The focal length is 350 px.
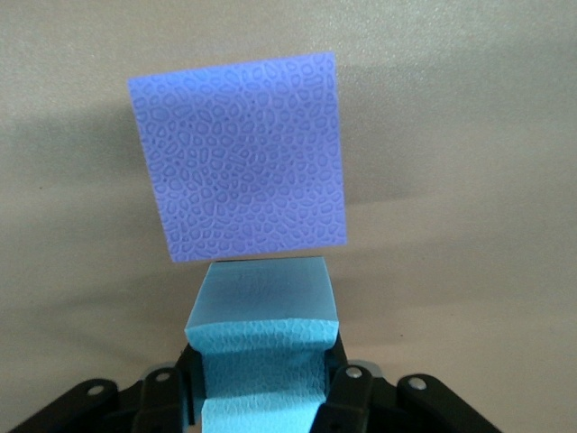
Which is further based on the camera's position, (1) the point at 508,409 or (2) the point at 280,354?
(1) the point at 508,409

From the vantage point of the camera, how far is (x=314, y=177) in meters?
0.108

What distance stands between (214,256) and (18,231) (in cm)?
13.6

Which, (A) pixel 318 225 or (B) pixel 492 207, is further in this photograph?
(B) pixel 492 207

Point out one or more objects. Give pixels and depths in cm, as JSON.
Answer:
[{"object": "purple block", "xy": [239, 194], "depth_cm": 11.0}, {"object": "blue block", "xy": [261, 352], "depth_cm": 13.8}]

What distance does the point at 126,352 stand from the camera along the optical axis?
0.211 m

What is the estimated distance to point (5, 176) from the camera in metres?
0.173

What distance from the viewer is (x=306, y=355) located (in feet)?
0.454

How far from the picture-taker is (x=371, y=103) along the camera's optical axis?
16.0cm

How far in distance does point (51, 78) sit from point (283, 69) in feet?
0.405

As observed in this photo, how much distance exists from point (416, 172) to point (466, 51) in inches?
2.22

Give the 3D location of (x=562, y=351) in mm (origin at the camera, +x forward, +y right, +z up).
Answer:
(208, 163, -80)

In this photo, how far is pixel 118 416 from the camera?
103 millimetres

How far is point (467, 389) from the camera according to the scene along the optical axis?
0.219m

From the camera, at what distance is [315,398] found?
5.63 inches

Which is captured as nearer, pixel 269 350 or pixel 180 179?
pixel 180 179

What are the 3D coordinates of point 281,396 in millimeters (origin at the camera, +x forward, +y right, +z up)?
(143, -4, -74)

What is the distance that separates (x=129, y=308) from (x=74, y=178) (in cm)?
7.8
